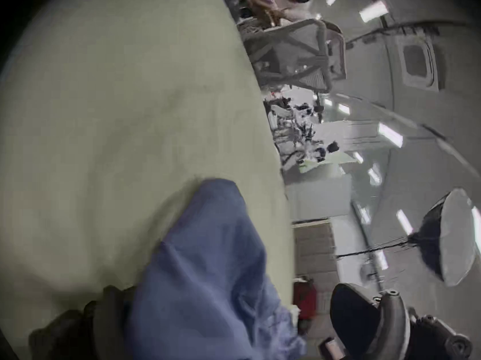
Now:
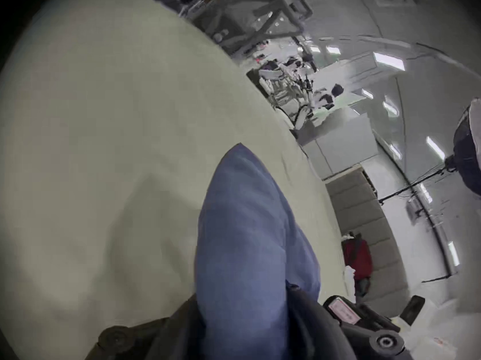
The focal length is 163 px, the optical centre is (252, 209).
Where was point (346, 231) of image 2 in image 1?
[300, 274]
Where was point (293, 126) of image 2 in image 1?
[282, 165]
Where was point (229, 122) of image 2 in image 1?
[251, 157]
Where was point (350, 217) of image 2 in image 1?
[307, 263]
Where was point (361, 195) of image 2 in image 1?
[322, 247]
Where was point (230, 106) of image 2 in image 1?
[254, 141]
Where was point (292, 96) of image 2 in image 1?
[291, 138]
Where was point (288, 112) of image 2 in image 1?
[282, 151]
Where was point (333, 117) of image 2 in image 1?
[320, 169]
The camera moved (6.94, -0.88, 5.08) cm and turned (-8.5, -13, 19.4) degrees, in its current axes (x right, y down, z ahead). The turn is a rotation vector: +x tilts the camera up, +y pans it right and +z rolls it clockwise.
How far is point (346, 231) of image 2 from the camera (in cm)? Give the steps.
Same point in image 1: (300, 274)
Lens distortion: too large to triangulate
Depth by eye ≈ 99.5 cm
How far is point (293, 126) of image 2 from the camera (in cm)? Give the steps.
Same point in image 1: (282, 165)
Lens distortion: too large to triangulate
Depth by eye ≈ 266.7 cm
